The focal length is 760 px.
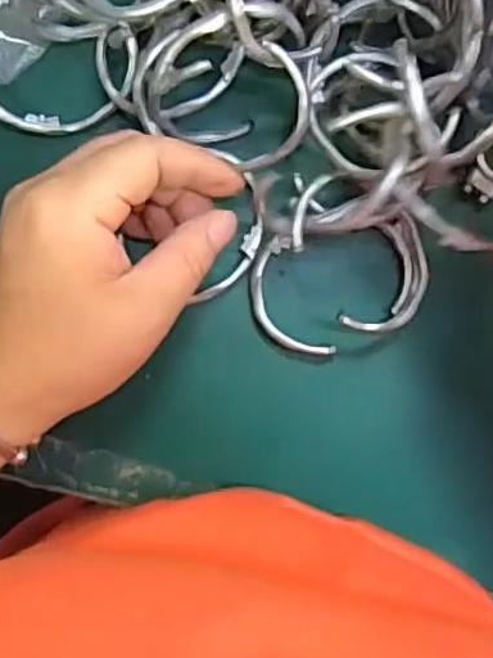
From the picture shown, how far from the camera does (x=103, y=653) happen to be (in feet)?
0.633

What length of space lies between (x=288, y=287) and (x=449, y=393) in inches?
3.25

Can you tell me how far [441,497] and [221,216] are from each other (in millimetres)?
152

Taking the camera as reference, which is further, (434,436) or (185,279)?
(434,436)

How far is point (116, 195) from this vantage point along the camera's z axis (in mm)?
242

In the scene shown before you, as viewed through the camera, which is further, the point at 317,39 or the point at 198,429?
the point at 198,429

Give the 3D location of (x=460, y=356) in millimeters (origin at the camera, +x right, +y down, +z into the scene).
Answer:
(91, 11, 330)

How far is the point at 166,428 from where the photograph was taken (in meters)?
0.319

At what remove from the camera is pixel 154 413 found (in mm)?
319

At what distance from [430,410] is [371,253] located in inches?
2.79

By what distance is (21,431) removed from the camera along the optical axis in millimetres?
247

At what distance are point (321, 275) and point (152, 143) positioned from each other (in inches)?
4.12

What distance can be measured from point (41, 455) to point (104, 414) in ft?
0.101

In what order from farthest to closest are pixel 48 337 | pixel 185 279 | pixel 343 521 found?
pixel 343 521 > pixel 185 279 > pixel 48 337

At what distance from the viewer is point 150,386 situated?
12.52 inches

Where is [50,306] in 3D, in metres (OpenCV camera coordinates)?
(-0.061, -0.007, 0.233)

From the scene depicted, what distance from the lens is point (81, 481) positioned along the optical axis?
1.037 feet

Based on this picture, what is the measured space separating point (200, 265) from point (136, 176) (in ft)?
0.129

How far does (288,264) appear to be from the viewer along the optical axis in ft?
1.058

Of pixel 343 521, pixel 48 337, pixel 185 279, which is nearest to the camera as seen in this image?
pixel 48 337

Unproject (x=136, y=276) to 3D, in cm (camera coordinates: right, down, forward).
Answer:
(-3.7, -1.7, 25.1)

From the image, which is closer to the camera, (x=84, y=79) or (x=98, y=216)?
(x=98, y=216)

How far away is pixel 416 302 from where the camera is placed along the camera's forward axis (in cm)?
31.5
